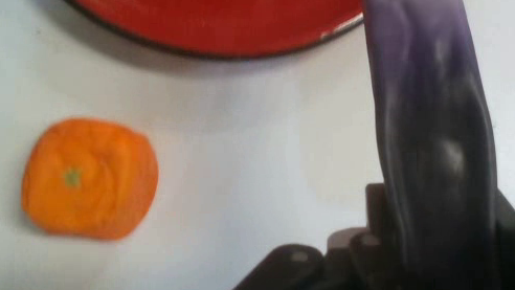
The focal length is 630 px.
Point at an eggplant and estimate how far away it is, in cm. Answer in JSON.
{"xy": [435, 145], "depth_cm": 14.7}
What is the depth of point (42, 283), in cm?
31.9
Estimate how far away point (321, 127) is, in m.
0.354
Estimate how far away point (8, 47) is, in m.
0.338
